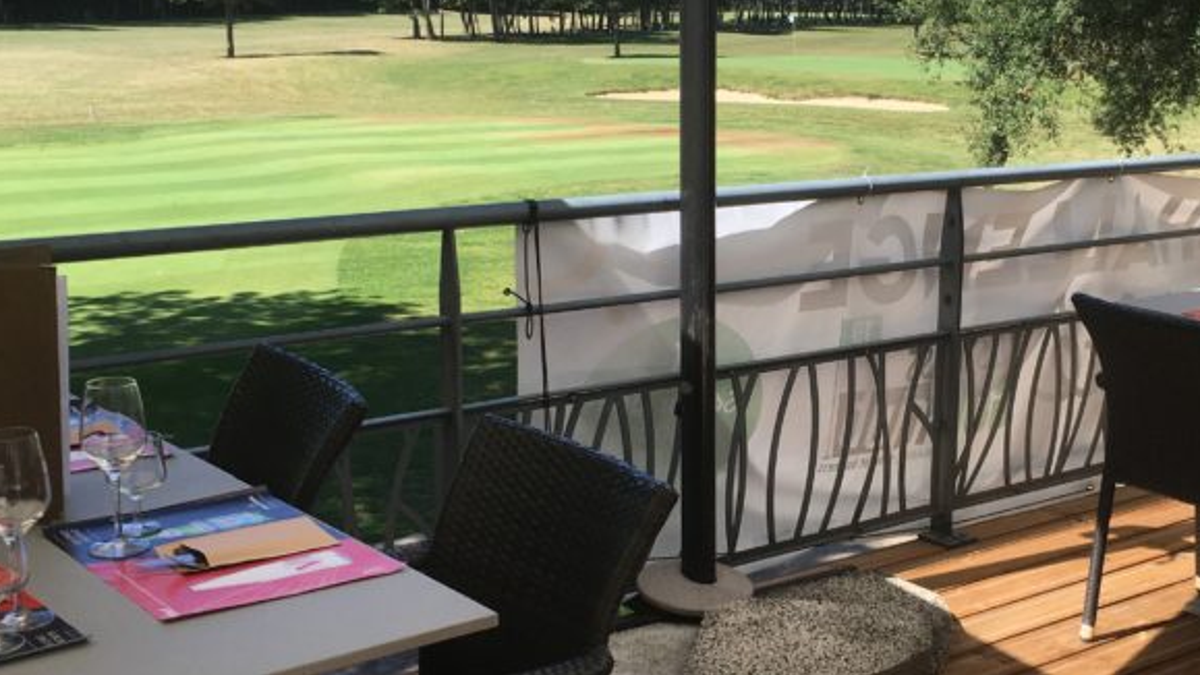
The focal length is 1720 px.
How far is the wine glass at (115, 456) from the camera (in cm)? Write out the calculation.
Edges: (114, 376), (114, 558)
Physical span: about 23.6 cm
Apparent span = 558 - 376 = 182 px
Depth = focal length * physical span / apparent span = 1720 * 23.6 / 182 = 223.0 cm
